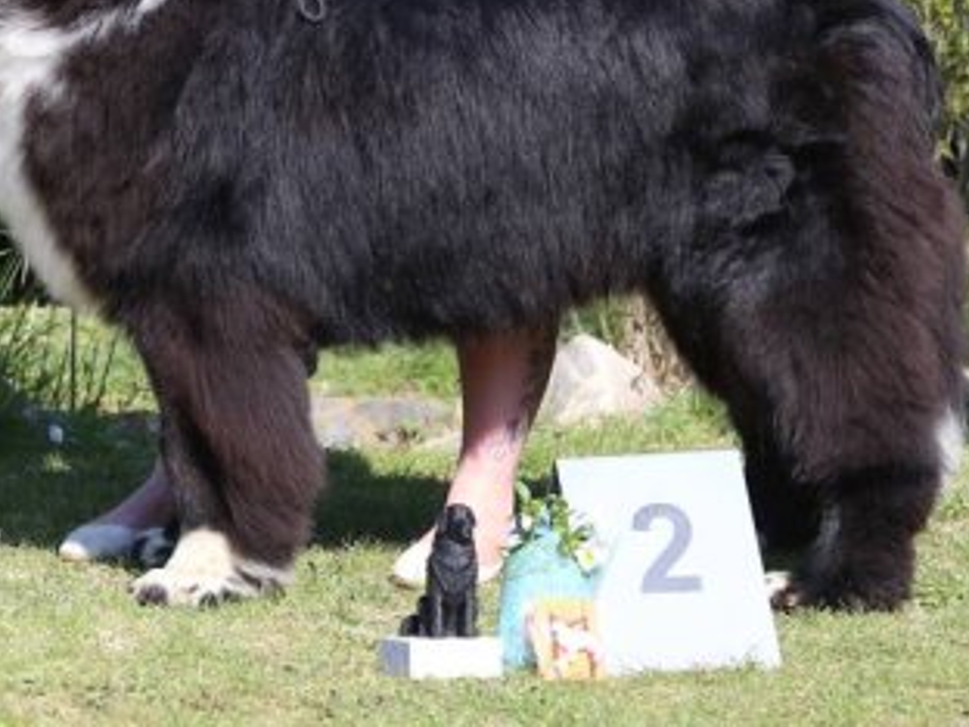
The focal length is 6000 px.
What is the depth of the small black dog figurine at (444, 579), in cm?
855.5
